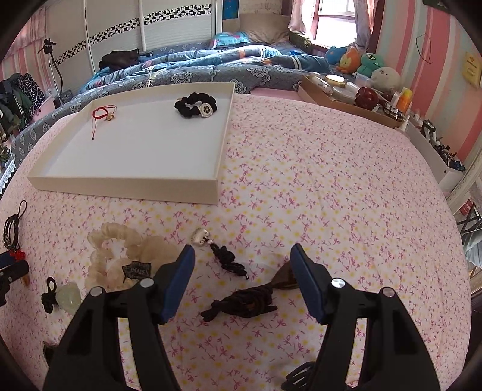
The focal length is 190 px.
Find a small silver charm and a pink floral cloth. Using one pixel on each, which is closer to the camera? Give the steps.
Small silver charm: at (199, 238), depth ≈ 14.9 cm
Pink floral cloth: at (333, 182), depth ≈ 19.6 cm
Depths: 14.9 < 19.6
Closer to the camera: small silver charm
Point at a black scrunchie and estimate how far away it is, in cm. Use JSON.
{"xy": [186, 112], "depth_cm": 25.4}
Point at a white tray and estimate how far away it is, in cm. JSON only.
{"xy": [151, 152], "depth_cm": 21.0}
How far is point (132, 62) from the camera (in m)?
1.35
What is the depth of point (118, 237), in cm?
11.9
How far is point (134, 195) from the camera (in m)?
0.16
